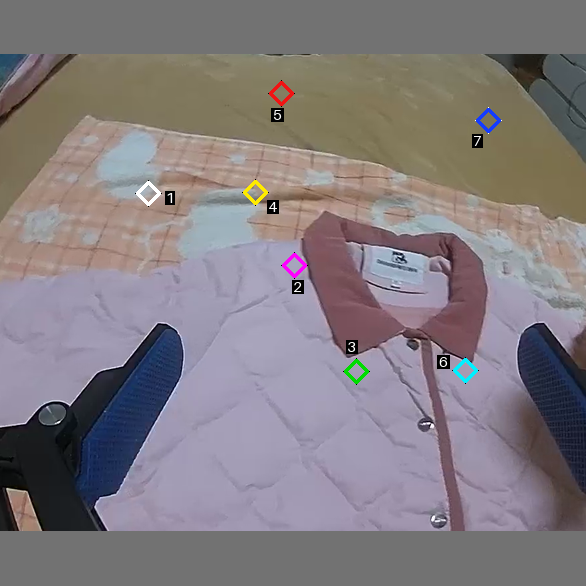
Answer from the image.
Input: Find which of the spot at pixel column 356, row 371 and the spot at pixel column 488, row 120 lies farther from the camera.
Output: the spot at pixel column 488, row 120
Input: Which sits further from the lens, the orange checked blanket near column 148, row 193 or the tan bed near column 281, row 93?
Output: the tan bed
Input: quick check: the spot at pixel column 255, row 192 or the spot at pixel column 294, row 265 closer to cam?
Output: the spot at pixel column 294, row 265
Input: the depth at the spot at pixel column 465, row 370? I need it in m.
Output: approx. 0.421 meters
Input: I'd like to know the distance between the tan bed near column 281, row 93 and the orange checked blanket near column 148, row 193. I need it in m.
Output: approx. 0.392 meters
